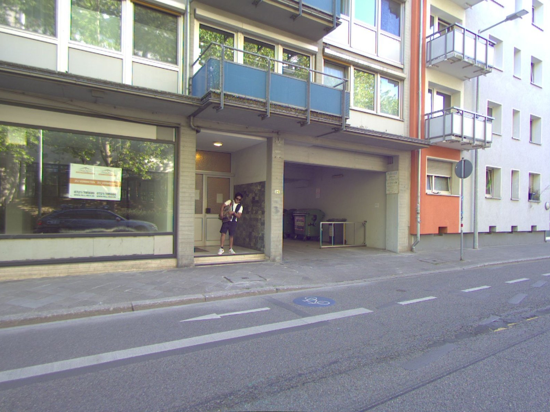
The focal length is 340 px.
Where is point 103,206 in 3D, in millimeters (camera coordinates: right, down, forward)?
(-10126, 59, 19794)

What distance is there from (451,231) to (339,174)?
5.02 meters

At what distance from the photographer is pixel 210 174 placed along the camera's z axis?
11157 millimetres

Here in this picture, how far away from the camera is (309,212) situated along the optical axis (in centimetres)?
1522

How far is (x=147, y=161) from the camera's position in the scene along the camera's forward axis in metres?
11.1

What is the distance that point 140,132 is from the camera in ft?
25.5

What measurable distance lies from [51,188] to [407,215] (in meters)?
18.2

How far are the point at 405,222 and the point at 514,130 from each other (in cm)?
867

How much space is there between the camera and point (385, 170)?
1257 cm

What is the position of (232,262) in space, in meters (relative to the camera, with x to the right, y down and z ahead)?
(-1.10, 1.41, 8.70)

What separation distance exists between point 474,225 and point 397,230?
4596 mm

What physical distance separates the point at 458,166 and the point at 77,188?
11.0m

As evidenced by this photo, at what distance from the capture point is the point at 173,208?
26.8ft

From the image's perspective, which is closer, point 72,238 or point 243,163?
point 72,238

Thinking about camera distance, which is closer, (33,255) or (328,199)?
(33,255)

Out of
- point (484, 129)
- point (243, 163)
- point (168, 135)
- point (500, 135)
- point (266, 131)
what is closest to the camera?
point (168, 135)

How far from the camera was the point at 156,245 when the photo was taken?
7.95 m

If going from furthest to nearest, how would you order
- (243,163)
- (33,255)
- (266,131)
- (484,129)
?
1. (484,129)
2. (243,163)
3. (266,131)
4. (33,255)

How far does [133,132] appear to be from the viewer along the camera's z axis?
25.2ft

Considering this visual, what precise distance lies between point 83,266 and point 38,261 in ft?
2.63

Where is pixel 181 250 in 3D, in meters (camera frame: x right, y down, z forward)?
(-2.27, 1.04, 8.17)

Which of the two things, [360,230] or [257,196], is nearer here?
[257,196]

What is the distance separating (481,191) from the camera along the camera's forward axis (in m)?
14.7
